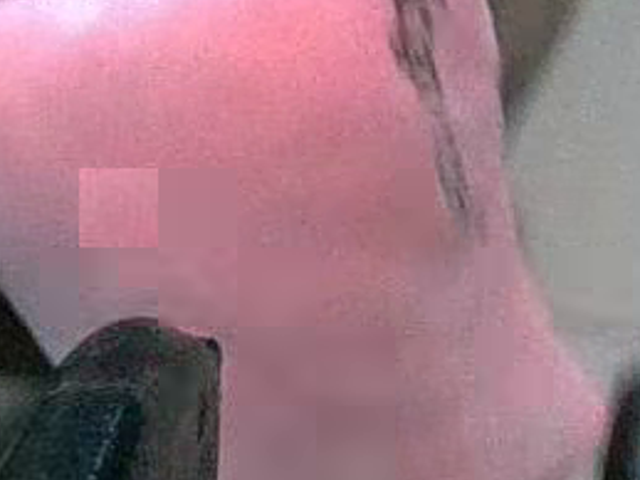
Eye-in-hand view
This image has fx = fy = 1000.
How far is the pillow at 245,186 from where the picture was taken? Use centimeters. 37.8 centimeters
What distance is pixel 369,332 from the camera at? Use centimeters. 42.4 centimeters
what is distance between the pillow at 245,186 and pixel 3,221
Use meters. 0.090 meters
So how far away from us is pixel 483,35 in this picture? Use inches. 15.9 inches
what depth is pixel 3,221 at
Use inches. 15.1 inches
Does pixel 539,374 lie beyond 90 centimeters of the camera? no
